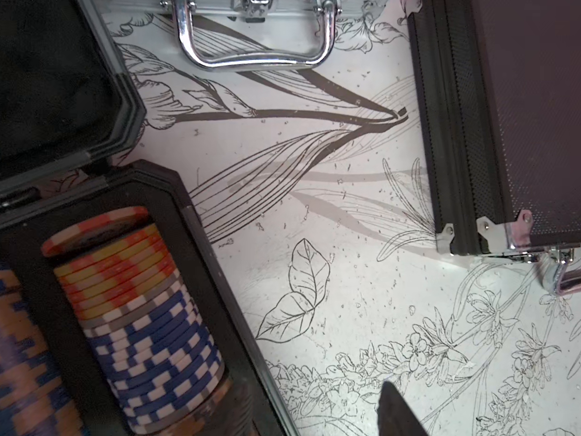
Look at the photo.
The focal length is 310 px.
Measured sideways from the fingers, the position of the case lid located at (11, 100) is 12.1 cm left.
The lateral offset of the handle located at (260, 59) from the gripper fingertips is 3.7 cm left.
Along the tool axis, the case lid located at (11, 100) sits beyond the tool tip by 6.9 cm.
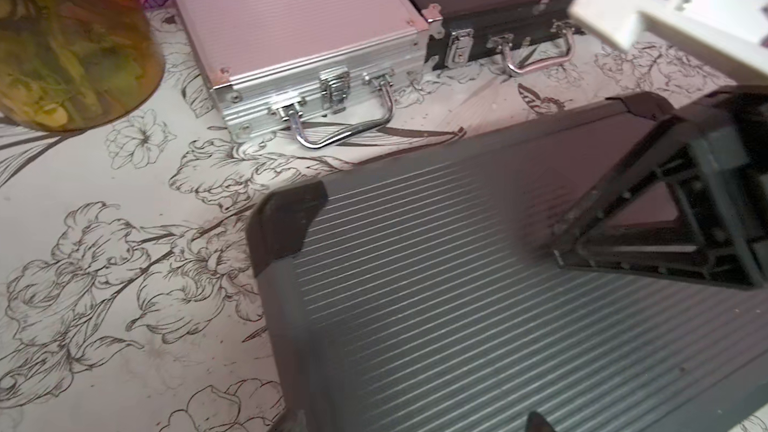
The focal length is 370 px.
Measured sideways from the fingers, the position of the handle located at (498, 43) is 9.7 cm right.
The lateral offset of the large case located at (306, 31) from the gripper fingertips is 9.8 cm left.
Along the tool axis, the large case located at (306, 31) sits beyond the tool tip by 31.0 cm.
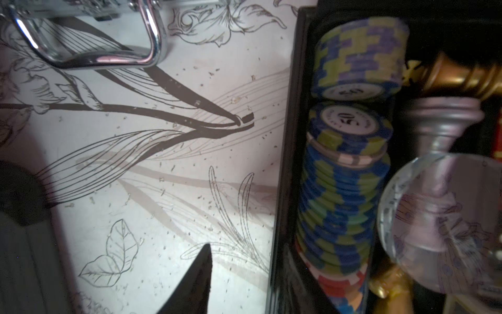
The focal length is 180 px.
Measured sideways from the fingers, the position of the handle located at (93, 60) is 11.7 cm left.
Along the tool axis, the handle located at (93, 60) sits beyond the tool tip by 8.4 cm.
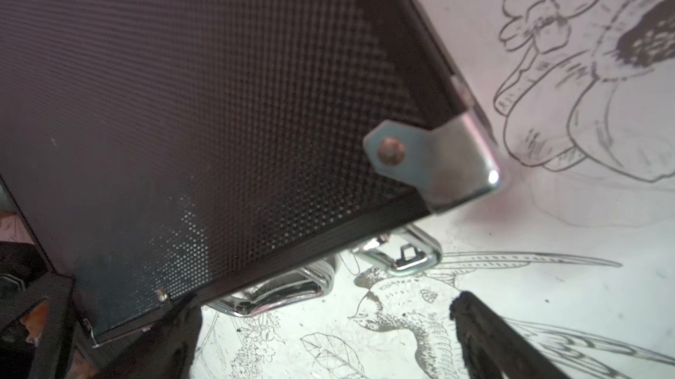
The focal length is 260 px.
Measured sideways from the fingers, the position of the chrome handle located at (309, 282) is 1.2 cm left.
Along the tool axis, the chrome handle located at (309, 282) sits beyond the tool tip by 5.2 cm.
